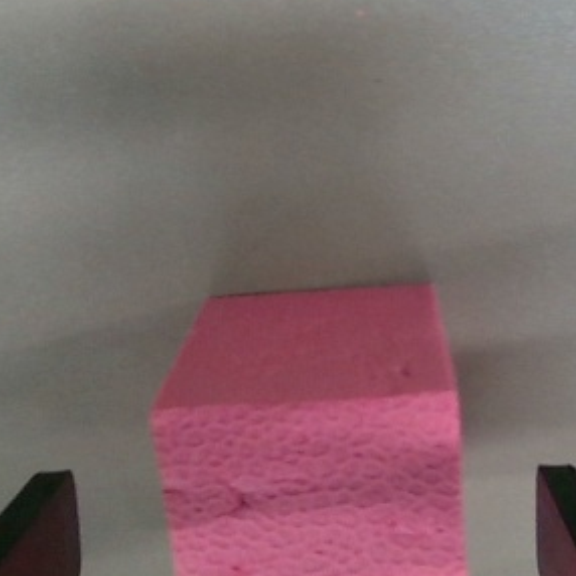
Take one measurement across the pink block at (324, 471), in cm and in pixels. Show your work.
True size: about 5.8 cm
Opposite edges: (164, 480), (460, 465)
Apparent size = sqrt((460 - 164)^2 + (480 - 465)^2) = 296 px
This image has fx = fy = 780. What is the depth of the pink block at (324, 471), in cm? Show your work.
Depth = focal length * true size / apparent size = 780 * 5.8 / 296 = 15.3 cm
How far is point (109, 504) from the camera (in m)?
0.219
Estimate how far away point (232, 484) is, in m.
0.154
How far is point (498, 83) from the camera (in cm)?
19.1
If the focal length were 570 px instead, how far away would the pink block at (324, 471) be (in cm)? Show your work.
Depth = focal length * true size / apparent size = 570 * 5.8 / 296 = 11.2 cm
